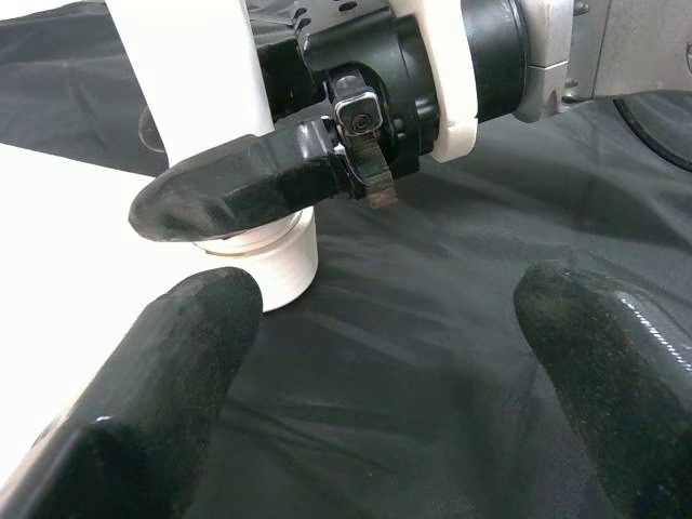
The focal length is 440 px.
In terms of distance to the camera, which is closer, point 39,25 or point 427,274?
point 427,274

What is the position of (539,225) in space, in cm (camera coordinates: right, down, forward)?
(8.5, -1.4, 19.7)

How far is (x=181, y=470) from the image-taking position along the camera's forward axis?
61 millimetres

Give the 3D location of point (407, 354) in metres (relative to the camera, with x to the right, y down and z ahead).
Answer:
(0.020, 0.034, 0.157)

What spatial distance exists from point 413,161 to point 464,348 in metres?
0.07

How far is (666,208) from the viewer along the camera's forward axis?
0.655 feet

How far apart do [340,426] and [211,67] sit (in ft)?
0.37

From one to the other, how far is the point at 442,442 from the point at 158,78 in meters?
0.13

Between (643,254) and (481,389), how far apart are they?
0.324 ft

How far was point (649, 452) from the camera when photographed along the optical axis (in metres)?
0.06

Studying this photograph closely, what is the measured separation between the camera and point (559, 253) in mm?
186

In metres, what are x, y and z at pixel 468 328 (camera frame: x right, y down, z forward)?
(0.044, 0.026, 0.163)

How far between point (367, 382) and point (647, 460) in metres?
0.10

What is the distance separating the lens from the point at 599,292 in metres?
0.07

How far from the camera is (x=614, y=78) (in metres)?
0.12

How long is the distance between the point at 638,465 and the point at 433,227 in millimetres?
145

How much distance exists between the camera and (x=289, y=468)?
134 millimetres

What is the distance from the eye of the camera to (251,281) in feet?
0.31

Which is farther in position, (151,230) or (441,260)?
(441,260)

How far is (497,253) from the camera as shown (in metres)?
0.19

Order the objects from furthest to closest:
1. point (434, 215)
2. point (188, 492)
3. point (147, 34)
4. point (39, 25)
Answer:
point (39, 25) → point (434, 215) → point (147, 34) → point (188, 492)

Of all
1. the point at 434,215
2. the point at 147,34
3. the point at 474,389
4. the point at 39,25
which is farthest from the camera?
the point at 39,25
